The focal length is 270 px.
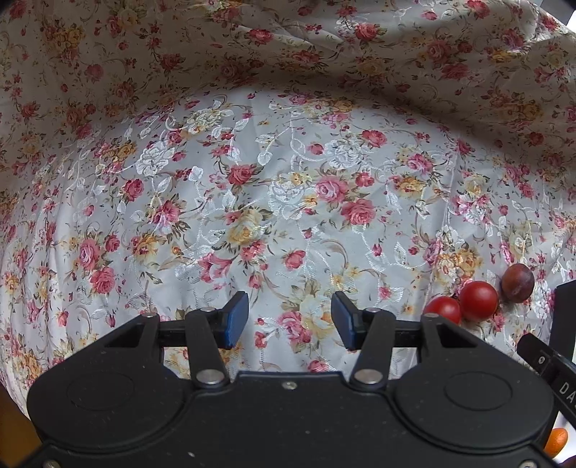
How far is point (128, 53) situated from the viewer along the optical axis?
230 mm

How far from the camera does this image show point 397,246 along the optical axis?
20.6cm

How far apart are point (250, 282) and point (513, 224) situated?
0.275 m

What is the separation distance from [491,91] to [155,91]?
1.336ft

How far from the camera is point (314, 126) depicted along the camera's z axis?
0.814 feet

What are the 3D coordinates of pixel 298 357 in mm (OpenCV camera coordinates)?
(5, 86, 174)

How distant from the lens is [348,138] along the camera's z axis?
245mm

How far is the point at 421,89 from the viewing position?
0.810 ft

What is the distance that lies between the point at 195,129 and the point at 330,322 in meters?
0.222

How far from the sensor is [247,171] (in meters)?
0.230

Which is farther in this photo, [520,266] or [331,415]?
[520,266]

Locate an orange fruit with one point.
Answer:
(556, 441)

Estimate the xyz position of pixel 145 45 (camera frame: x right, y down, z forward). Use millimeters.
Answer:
(-176, -229, 229)

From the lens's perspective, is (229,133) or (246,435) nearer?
(246,435)

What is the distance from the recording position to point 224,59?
265mm

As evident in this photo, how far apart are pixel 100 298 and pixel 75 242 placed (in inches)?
2.74

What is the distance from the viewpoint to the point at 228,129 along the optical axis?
0.815 feet

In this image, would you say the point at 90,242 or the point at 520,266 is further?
the point at 90,242
